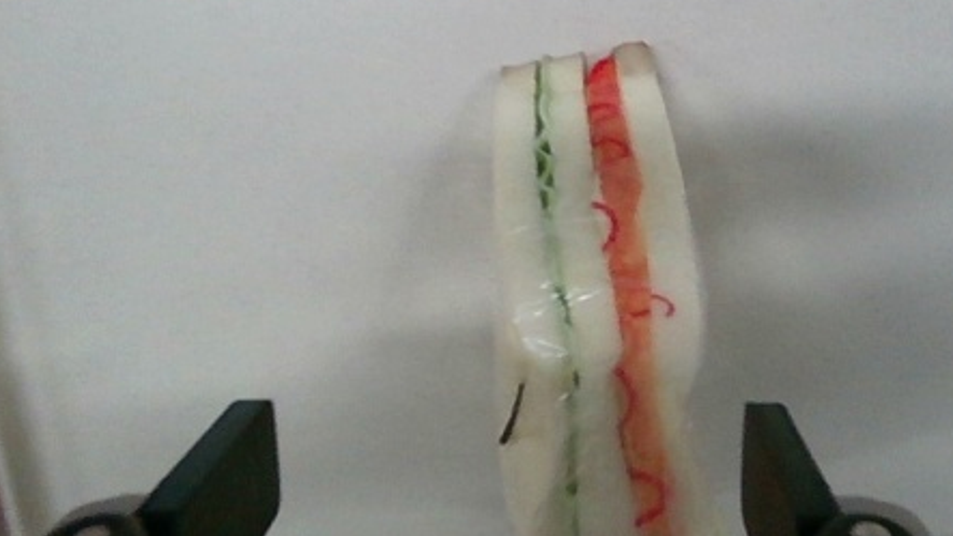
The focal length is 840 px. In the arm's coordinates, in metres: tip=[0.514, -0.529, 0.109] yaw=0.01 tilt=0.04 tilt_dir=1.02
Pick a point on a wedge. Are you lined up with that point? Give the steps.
Wedge: at (592, 354)
Where the gripper would land: (525, 329)
Offset right in the image: about 0.017 m
Offset up in the image: about -0.005 m
Image right, in the arm's axes = (cos(yaw), sin(yaw)) = (cos(0.01), sin(0.01)) = (1.000, 0.010)
Image up, in the arm's axes = (-sin(yaw), cos(yaw)) = (-0.010, 1.000)
Move = offset right * image right + offset up * image up = 0.017 * (1.000, 0.010) + (-0.005) * (-0.010, 1.000) = (0.017, -0.005) m
New position = tip + move = (0.514, -0.529) + (0.017, -0.005) = (0.531, -0.534) m
Length of the move = sqrt(0.017^2 + (-0.005)^2) = 0.018 m
Lined up (within 0.02 m)? 0.018 < 0.02, so yes
